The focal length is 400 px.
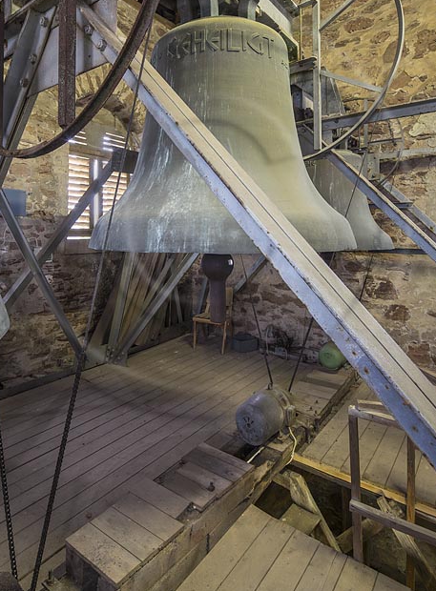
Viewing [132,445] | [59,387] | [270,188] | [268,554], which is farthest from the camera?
[59,387]

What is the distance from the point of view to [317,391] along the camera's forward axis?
13.1 feet

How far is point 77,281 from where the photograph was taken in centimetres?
465

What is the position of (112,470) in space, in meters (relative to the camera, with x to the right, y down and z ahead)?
(-0.71, 1.10, 2.86)

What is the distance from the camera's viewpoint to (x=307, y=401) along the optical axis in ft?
12.4

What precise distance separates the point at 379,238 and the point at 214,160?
2.77 meters

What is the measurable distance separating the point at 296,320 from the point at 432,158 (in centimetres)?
245

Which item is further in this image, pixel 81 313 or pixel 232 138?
pixel 81 313

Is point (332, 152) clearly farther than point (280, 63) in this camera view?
Yes

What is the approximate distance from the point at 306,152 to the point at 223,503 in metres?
2.79

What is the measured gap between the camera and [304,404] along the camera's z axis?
3.70m

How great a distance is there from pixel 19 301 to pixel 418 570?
3.86 meters

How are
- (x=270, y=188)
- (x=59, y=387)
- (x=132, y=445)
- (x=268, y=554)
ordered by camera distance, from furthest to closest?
(x=59, y=387) → (x=132, y=445) → (x=268, y=554) → (x=270, y=188)

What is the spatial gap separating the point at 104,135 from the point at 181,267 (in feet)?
6.51

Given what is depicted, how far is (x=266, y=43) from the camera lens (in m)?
1.45

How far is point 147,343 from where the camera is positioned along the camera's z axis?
18.2 ft

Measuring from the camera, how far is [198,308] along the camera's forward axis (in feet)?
20.4

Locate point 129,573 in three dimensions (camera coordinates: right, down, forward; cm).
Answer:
(-35, 101, 172)

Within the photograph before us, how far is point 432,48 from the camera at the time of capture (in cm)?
390

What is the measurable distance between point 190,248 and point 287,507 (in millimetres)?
2751

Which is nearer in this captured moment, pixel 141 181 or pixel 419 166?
pixel 141 181

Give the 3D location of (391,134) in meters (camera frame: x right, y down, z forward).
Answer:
(1.82, -1.73, 4.12)

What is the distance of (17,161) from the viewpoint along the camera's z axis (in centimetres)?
350
